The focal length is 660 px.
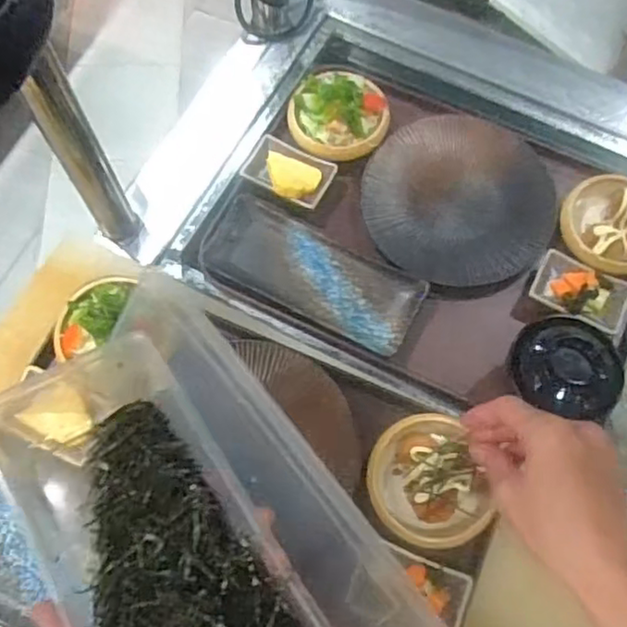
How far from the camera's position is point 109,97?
5.759 feet

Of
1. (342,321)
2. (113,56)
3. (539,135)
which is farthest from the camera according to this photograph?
(113,56)

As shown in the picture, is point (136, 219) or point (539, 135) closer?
point (136, 219)

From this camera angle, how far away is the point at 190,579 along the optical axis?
37.6 centimetres

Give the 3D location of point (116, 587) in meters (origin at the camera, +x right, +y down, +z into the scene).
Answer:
(-0.111, 0.155, 0.375)

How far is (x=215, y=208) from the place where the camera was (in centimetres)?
68.2

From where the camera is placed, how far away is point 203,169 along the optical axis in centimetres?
80.8

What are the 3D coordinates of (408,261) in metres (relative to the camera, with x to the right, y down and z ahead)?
(0.094, -0.052, 0.660)

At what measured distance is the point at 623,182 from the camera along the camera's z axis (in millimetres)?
665

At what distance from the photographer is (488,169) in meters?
0.689

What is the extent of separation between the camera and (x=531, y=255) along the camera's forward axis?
2.196 ft

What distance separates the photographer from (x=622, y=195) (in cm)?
67.2

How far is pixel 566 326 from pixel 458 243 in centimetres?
15.3

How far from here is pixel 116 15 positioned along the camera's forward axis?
69.88 inches

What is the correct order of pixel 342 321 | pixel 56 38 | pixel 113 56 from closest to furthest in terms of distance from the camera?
1. pixel 342 321
2. pixel 56 38
3. pixel 113 56

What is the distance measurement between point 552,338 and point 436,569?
0.211m

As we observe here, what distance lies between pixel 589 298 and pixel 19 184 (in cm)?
136.8

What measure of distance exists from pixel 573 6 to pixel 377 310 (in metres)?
1.559

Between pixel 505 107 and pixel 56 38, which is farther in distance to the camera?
pixel 56 38

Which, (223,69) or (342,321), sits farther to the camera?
(223,69)

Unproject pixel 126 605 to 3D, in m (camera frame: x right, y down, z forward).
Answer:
(-0.104, 0.162, 0.368)

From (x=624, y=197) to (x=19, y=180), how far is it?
1360mm

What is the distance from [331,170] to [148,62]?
4.203 feet
